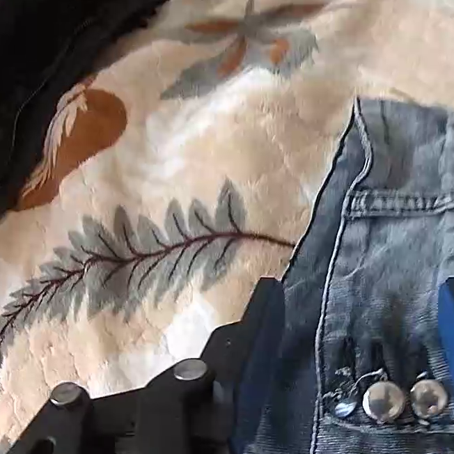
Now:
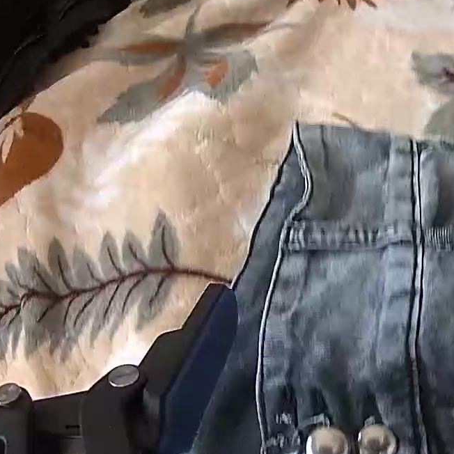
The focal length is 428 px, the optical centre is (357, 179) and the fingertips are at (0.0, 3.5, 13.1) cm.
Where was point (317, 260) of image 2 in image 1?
[378, 225]
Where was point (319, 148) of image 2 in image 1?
[379, 122]
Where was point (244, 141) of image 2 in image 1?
[307, 114]
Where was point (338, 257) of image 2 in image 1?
[397, 223]
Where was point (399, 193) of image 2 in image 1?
out of view
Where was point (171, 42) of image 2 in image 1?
[231, 22]
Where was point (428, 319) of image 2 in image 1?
out of view
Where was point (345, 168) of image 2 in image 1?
[404, 141]
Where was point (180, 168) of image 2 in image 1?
[247, 139]
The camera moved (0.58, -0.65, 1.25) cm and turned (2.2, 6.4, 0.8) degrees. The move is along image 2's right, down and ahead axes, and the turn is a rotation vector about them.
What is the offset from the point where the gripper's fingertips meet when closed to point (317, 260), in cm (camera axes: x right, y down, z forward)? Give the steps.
In image 1: (378, 225)
Lens distortion: small
Without the rotation = (378, 225) rotated by (-2.2, -6.4, -0.8) degrees = (331, 242)
Parallax in y = 242 - 260 = -18 px
Pixels from centre = 242 - 179 = 63 px
Depth = (focal length * move down - pixels from centre * move ahead) / parallax = (428 * (-0.65) - 63 * 1.25) / (-18) = (-278.2 - 78.75) / (-18) = -356.95 / (-18) = 19.8 cm
Right of the camera = (x - centre x) * depth / focal length = (317 - 357) * 19.8 / 428 = -1.9 cm
Down from the camera = (y - centre y) * depth / focal length = (260 - 179) * 19.8 / 428 = 3.7 cm
From the fingertips = (right, down, depth) - fingertips = (-1.9, 3.7, 19.8) - (0.0, 3.5, 13.1) = (-1.9, 0.2, 6.7) cm
If I closed now, would that point be between the fingertips? no
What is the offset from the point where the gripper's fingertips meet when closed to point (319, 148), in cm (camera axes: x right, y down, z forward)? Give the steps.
In image 1: (379, 122)
Lens distortion: too large to triangulate
Depth by eye ~ 23.1 cm
Right of the camera = (x - centre x) * depth / focal length = (319 - 357) * 23.1 / 428 = -2.1 cm
Down from the camera = (y - centre y) * depth / focal length = (148 - 179) * 23.1 / 428 = -1.7 cm
From the fingertips = (right, down, depth) - fingertips = (-2.1, -1.7, 23.1) - (0.0, 3.5, 13.1) = (-2.1, -5.2, 10.0) cm
If I closed now, would that point be between the fingertips? no
